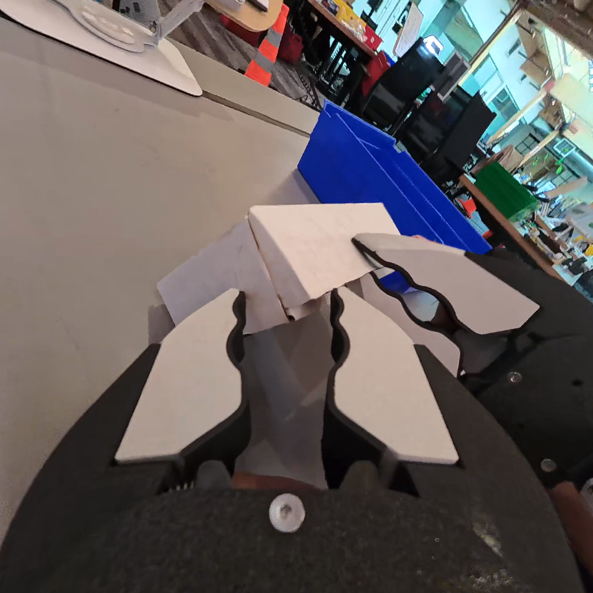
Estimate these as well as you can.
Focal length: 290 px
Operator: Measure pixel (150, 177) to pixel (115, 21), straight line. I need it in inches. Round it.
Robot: 13 in
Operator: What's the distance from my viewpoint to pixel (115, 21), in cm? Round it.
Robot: 43 cm
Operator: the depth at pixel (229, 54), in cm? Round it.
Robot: 304 cm
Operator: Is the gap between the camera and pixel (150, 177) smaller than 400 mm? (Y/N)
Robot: Y
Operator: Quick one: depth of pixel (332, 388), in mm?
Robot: 76 mm
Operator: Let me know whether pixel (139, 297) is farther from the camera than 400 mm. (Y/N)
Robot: N
